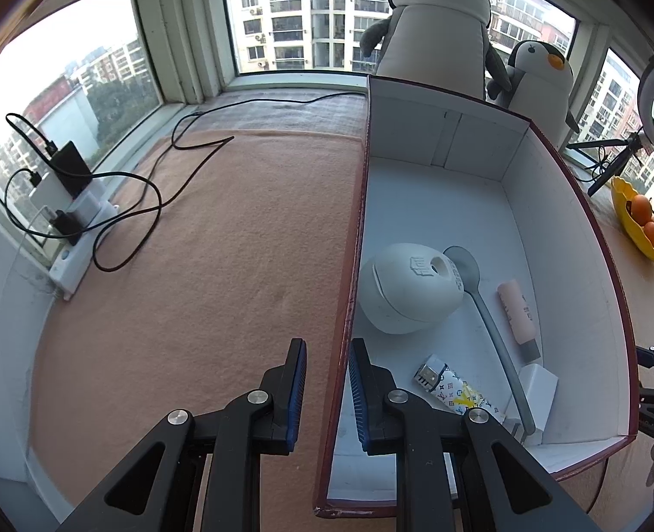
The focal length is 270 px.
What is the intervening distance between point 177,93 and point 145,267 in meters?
0.391

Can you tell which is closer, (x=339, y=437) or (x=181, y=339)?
(x=339, y=437)

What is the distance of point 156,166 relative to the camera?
0.305 meters

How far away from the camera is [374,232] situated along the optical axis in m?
0.232

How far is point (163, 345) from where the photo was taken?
0.179 metres

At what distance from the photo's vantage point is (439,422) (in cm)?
6.9

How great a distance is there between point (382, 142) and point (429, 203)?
0.291 ft

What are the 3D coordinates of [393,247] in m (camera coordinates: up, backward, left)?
(0.011, -0.157, -0.040)

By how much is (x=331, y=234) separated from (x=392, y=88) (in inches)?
6.36

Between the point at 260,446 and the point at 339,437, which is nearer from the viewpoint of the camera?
the point at 260,446

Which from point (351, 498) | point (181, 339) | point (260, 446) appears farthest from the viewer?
point (181, 339)

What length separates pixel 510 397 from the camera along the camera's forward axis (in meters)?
0.153

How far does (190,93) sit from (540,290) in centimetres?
62.7

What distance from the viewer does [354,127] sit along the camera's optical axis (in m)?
0.331

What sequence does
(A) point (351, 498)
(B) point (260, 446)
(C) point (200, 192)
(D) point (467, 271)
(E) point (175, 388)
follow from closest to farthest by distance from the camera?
(B) point (260, 446), (A) point (351, 498), (E) point (175, 388), (D) point (467, 271), (C) point (200, 192)

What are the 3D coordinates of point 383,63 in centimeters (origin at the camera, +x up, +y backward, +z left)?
(27.7, -27.9, -7.6)

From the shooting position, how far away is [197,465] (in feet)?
0.189

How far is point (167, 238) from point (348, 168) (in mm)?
209

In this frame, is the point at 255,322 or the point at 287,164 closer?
the point at 255,322

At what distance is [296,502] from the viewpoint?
123 millimetres

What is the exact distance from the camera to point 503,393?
0.156 meters

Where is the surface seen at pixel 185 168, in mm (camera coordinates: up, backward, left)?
(129, -295, 184)
